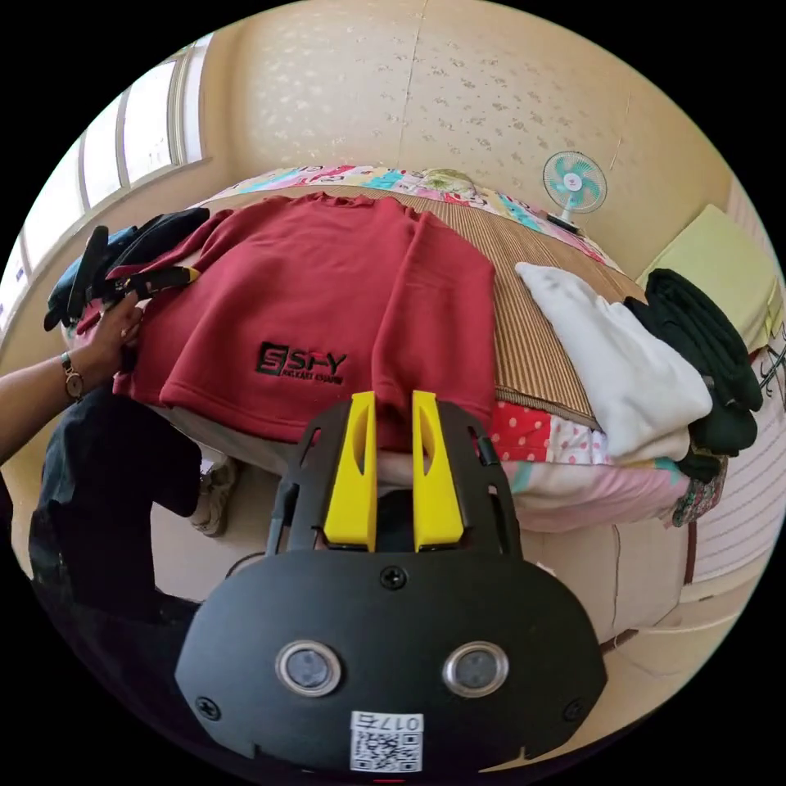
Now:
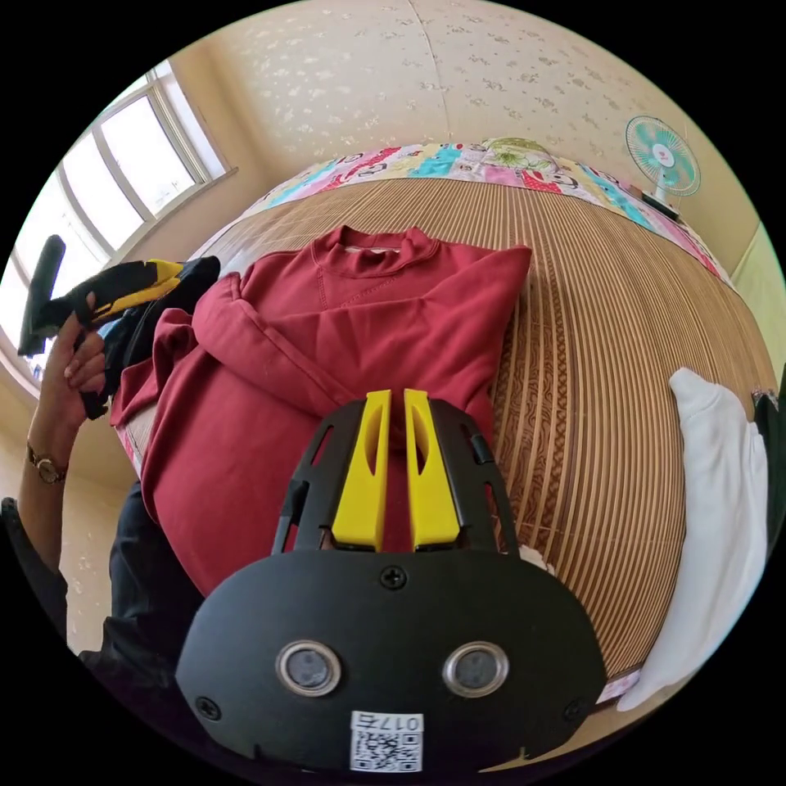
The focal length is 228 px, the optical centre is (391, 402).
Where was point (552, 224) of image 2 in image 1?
[452, 217]
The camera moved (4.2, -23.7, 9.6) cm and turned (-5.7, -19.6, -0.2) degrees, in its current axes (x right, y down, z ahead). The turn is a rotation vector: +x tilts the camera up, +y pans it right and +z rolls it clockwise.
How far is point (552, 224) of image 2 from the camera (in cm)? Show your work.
In image 1: (452, 217)
Lens distortion: too large to triangulate
Estimated depth: about 25.1 cm
